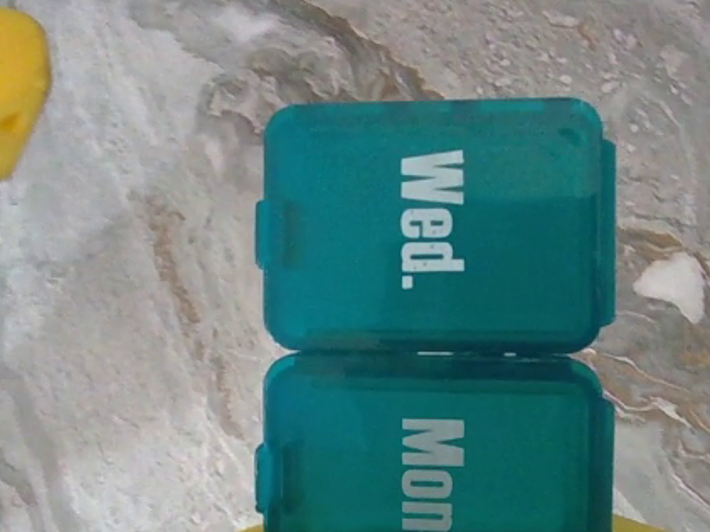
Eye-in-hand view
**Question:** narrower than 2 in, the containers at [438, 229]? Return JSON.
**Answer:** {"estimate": true}

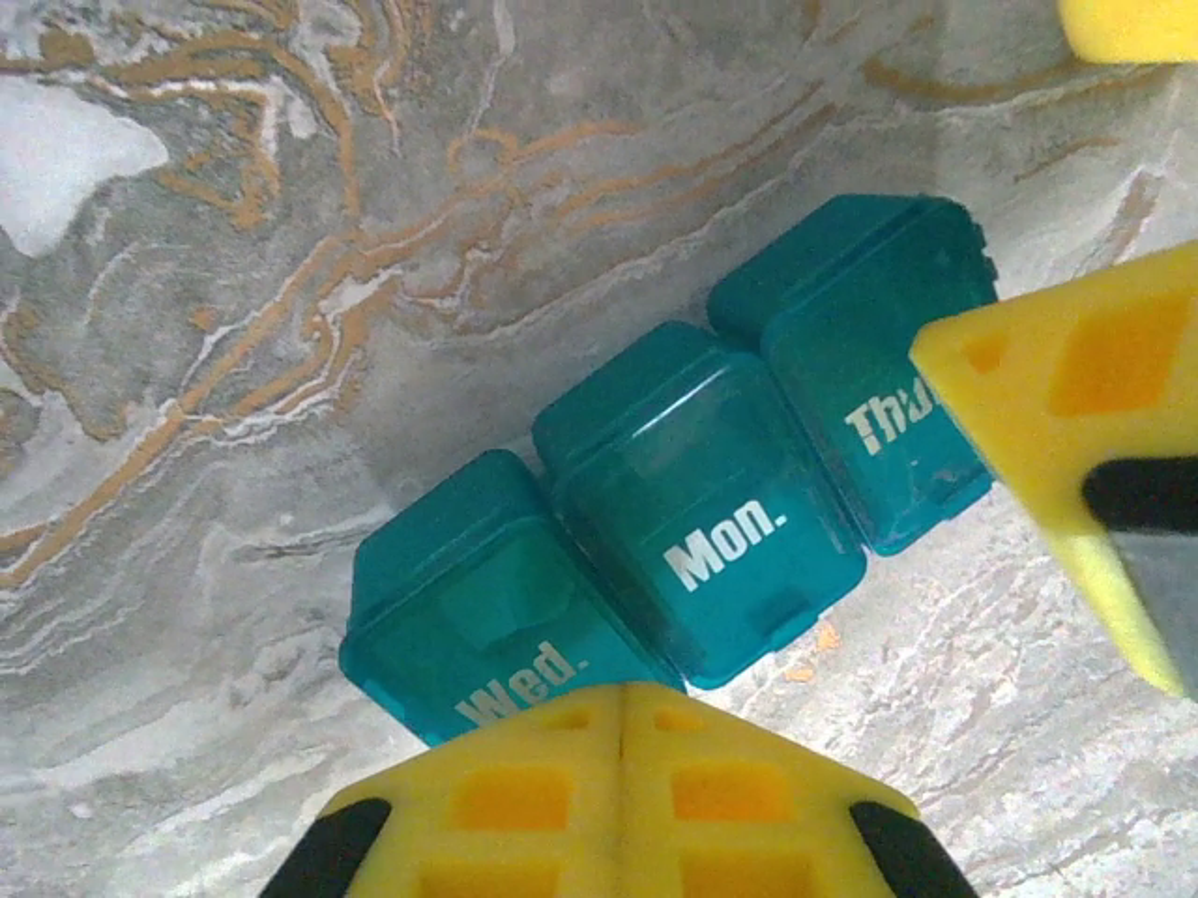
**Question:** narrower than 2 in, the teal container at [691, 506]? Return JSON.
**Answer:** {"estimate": true}

